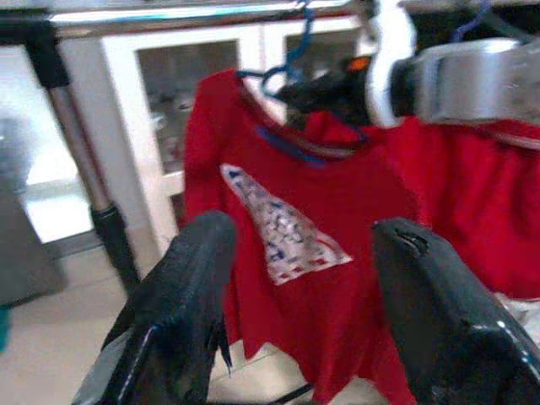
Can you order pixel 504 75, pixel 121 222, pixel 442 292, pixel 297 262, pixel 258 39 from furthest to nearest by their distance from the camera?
pixel 258 39 → pixel 297 262 → pixel 121 222 → pixel 504 75 → pixel 442 292

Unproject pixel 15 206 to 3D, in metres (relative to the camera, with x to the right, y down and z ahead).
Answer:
(-0.719, 0.010, 0.956)

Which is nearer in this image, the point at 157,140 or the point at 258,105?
the point at 258,105

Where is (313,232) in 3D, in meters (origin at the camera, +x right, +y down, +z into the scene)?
(0.056, 0.042, 0.481)

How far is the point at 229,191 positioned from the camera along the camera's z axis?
551 mm

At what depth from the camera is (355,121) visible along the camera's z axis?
1.075 ft

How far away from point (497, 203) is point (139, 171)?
0.762 m

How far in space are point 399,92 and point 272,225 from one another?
0.939ft

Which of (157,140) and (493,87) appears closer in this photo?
(493,87)

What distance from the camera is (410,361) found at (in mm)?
75

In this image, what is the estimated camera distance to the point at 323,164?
40.9 centimetres

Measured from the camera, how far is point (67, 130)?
1.006ft

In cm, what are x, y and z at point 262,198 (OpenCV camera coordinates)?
(-1.6, -0.6, 51.2)

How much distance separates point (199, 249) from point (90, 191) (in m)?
0.321

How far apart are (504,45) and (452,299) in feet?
0.792

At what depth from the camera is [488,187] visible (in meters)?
0.468

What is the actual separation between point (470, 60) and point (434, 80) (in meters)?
0.027

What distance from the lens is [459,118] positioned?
0.848 ft

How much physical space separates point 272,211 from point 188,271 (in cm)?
44.0

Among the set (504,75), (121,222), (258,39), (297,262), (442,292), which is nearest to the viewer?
(442,292)

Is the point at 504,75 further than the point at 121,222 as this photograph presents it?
No

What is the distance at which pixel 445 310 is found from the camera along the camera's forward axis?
64 millimetres

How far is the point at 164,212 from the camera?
0.956 meters
